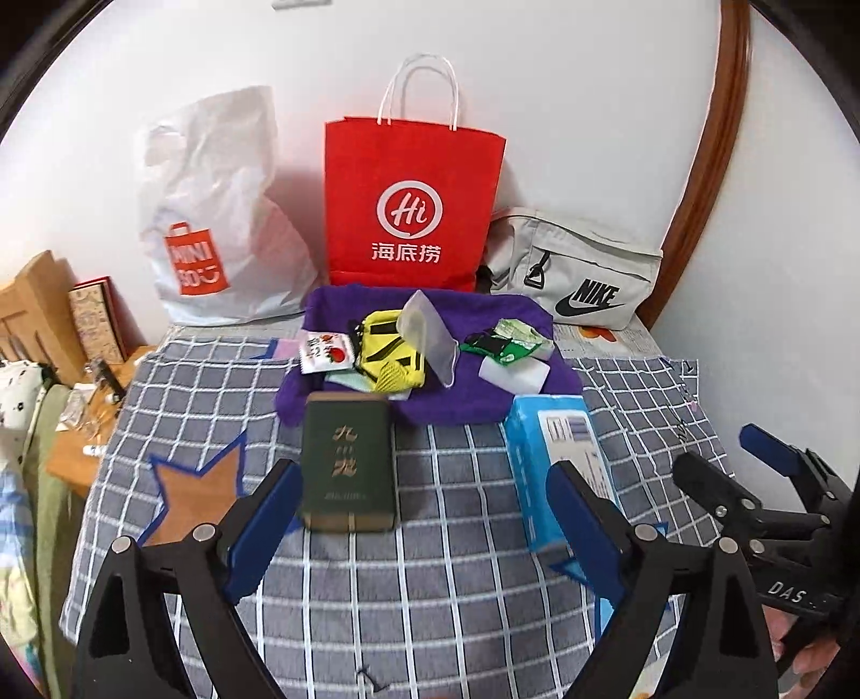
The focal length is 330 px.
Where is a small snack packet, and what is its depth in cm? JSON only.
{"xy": [323, 350], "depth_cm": 37.4}
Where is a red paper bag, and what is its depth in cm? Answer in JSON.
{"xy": [410, 190], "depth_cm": 37.9}
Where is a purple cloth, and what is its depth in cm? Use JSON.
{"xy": [470, 408], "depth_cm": 35.1}
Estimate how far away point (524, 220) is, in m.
0.45
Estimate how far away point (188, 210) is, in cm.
26.9
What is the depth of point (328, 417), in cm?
28.7
